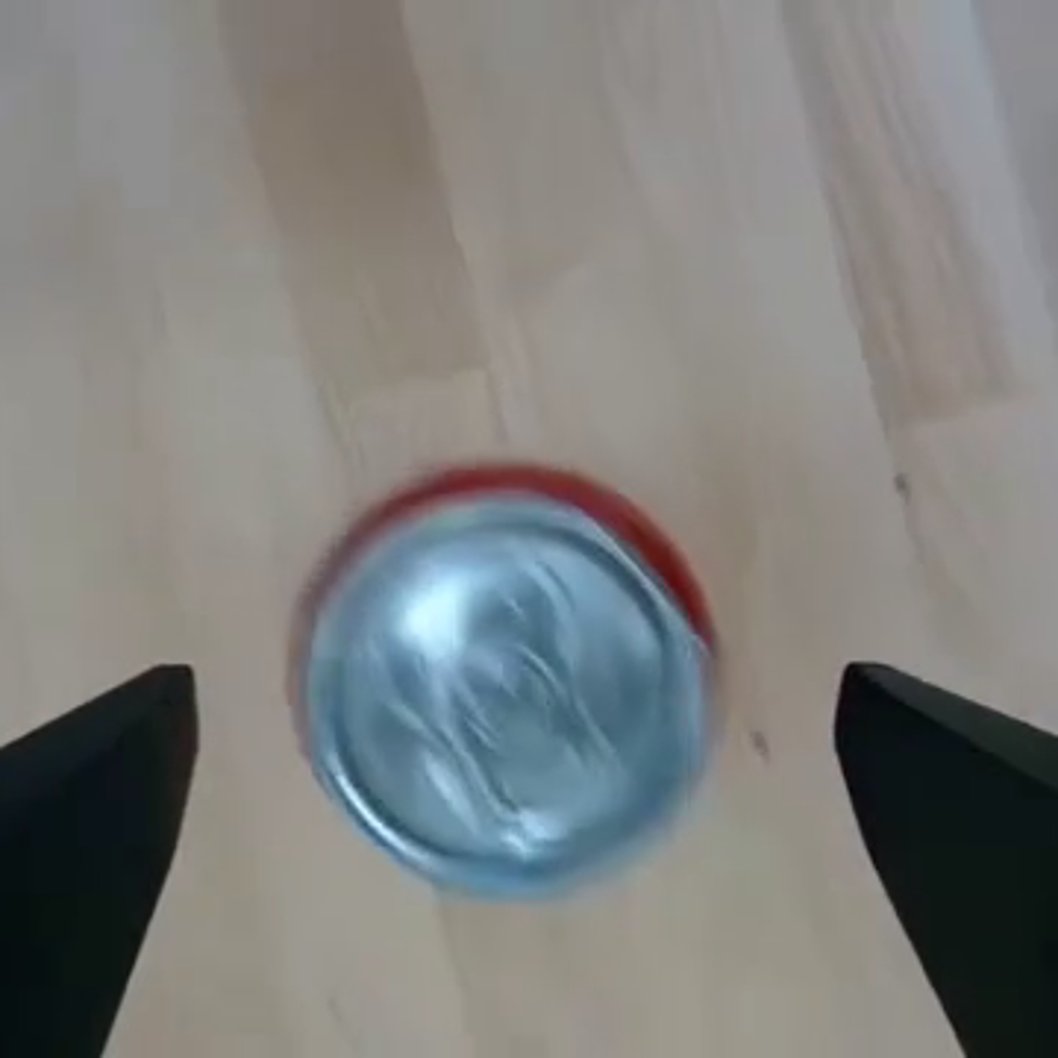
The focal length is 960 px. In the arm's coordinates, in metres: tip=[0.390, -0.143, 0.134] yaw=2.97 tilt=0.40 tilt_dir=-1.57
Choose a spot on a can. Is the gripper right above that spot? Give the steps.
Can: at (506, 627)
Where the gripper would land: (496, 637)
Offset right in the image ≈ 0.003 m
Offset up in the image ≈ 0.002 m
Image right, in the arm's axes = (cos(yaw), sin(yaw)) = (cos(2.97), sin(2.97)) = (-0.985, 0.171)
Image up, in the arm's axes = (-sin(yaw), cos(yaw)) = (-0.171, -0.985)
Move = offset right × image right + offset up × image up = 0.003 × (-0.985, 0.171) + 0.002 × (-0.171, -0.985) = (-0.003, -0.001) m
Goal = tip + move = (0.390, -0.143) + (-0.003, -0.001) = (0.387, -0.144) m
Length of the move = √((-0.003)² + (-0.001)²) = 0.003 m
Lined up (within 0.02 m)? 0.003 < 0.02, so yes
